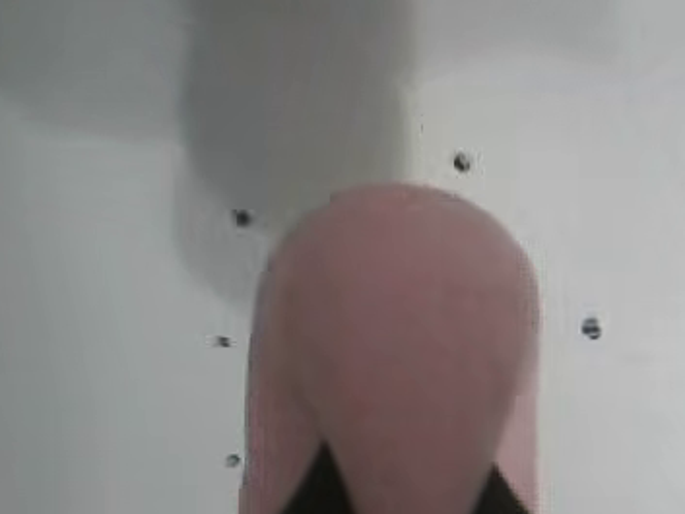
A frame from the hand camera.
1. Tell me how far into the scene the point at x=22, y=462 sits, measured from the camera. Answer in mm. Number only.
249
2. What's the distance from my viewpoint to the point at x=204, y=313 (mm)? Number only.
228
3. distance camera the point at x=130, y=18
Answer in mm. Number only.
206
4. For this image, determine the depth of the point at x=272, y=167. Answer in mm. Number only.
213
